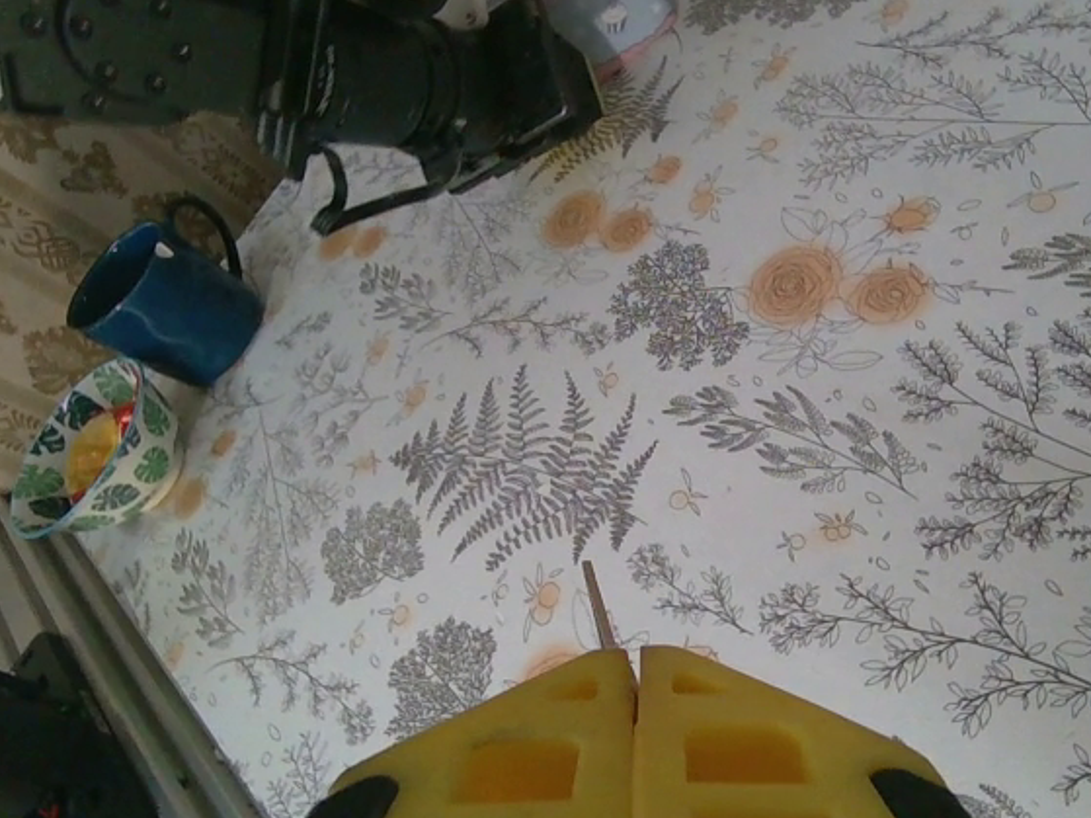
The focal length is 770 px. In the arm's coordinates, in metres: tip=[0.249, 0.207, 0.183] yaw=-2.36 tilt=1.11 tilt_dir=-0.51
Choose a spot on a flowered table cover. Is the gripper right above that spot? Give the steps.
Flowered table cover: at (848, 350)
Spot straight below the gripper: (915, 811)
Offset right in the picture ≈ 0.010 m (measured parallel to the ground, though from here the point appears left of the landing spot)
Offset up in the picture ≈ 0.159 m
Picture right, in the arm's axes = (cos(yaw), sin(yaw)) = (cos(-2.36), sin(-2.36)) = (-0.710, -0.704)
Picture up, in the arm's axes = (-sin(yaw), cos(yaw)) = (0.704, -0.710)
Move = offset right * picture right + offset up * picture up = 0.010 * (-0.710, -0.704) + 0.159 * (0.704, -0.710) = (0.105, -0.120) m
Goal = tip + move = (0.249, 0.207) + (0.105, -0.120) = (0.354, 0.087) m
Length of the move = sqrt(0.105^2 + (-0.120)^2) = 0.159 m
Lined up (within 0.02 m)? 0.159 >= 0.02, so no
